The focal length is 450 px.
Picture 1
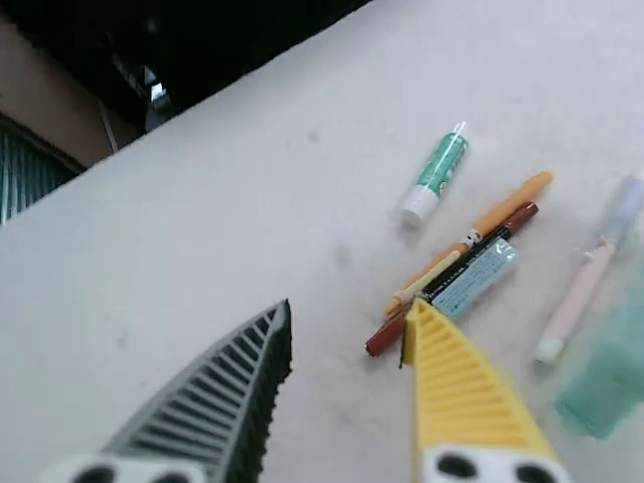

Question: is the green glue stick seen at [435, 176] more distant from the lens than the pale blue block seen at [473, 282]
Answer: yes

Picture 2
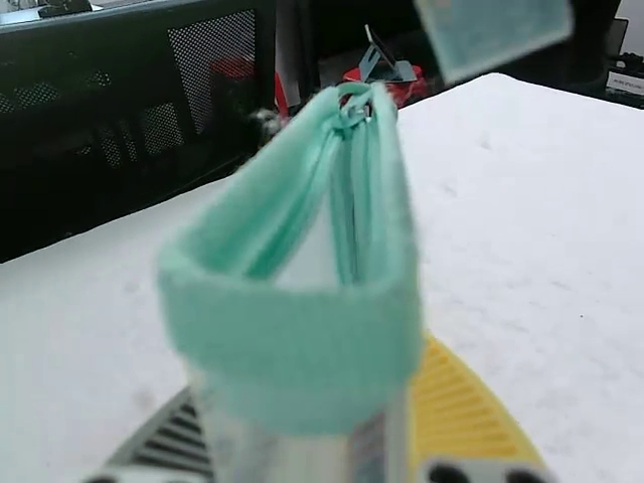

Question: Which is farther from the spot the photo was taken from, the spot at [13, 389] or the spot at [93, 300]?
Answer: the spot at [93, 300]

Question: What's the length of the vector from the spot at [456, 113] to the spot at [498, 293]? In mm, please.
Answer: 338 millimeters

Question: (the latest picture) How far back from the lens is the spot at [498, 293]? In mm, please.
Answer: 341 millimeters

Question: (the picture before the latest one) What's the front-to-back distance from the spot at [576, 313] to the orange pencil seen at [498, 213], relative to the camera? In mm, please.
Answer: 40 millimeters

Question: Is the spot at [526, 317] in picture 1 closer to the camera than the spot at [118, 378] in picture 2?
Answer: yes

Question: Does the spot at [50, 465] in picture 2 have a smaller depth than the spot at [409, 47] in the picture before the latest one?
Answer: yes

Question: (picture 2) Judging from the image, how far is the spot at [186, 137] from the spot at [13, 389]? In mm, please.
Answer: 402 millimeters

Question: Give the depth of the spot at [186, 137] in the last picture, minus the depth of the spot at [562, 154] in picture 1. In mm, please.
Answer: 329 millimeters

